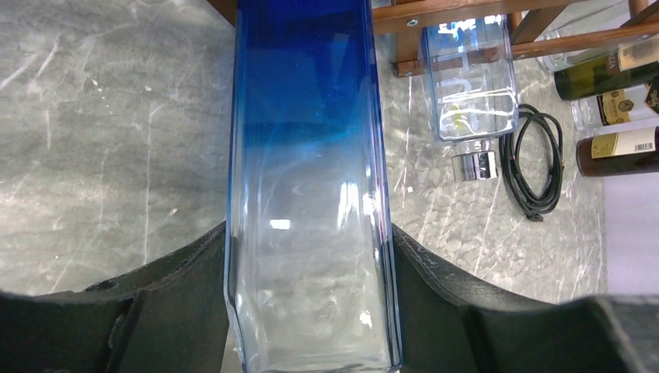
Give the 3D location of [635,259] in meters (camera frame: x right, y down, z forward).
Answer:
(0.603, 0.140, 0.653)

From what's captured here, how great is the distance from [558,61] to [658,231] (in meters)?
0.403

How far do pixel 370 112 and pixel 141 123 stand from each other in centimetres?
14.5

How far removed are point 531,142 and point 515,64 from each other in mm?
119

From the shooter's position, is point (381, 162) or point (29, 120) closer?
point (381, 162)

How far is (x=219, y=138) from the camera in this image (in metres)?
0.225

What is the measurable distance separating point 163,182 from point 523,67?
1.741 feet

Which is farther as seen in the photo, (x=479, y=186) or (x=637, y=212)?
(x=637, y=212)

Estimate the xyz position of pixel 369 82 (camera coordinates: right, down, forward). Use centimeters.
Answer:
(1.6, -4.2, 13.2)

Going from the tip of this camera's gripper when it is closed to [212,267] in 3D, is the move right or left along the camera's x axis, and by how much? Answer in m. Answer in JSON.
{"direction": "left", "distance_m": 0.030}

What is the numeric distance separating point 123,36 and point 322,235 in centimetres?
17.7

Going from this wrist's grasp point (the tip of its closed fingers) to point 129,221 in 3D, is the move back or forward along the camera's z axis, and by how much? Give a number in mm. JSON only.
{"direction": "forward", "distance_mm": 42}

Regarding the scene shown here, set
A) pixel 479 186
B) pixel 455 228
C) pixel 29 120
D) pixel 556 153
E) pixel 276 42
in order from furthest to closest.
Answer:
pixel 556 153 → pixel 479 186 → pixel 455 228 → pixel 29 120 → pixel 276 42

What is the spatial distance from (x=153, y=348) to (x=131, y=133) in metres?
0.162

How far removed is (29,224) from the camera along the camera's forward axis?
0.544 feet

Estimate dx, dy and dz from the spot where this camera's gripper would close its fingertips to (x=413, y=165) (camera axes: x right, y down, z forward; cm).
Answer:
(9.1, -4.0, 18.8)

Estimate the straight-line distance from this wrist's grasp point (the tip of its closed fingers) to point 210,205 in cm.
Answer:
9.9

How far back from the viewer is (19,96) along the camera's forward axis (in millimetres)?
167

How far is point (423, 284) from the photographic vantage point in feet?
0.286

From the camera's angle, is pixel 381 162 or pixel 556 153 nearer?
pixel 381 162

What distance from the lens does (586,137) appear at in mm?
639

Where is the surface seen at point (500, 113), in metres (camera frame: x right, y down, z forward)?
(0.130, -0.056, 0.251)

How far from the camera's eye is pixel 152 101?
20.3cm

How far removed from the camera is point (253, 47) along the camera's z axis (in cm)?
13.5

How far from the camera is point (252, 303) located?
11.8 cm

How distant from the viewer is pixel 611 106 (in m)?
0.560

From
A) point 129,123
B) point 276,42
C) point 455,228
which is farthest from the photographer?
point 455,228
